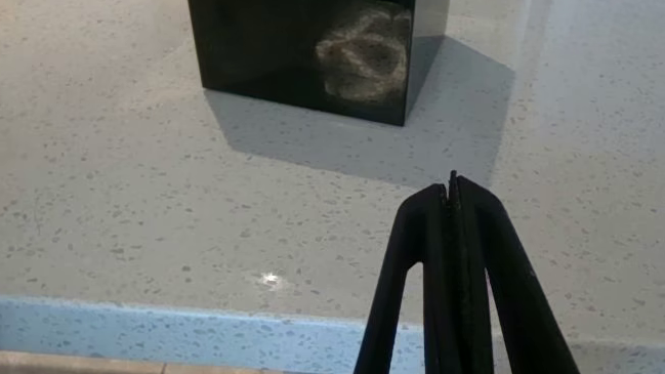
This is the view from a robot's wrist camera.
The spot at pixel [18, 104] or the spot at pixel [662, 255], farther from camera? the spot at pixel [18, 104]
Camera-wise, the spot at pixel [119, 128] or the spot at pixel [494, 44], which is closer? the spot at pixel [119, 128]
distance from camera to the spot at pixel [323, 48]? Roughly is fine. around 14 inches
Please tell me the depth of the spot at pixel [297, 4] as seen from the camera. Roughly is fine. around 14 inches
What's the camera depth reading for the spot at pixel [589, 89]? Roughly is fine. around 16 inches
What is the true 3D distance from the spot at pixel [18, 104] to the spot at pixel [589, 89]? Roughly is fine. around 13 inches
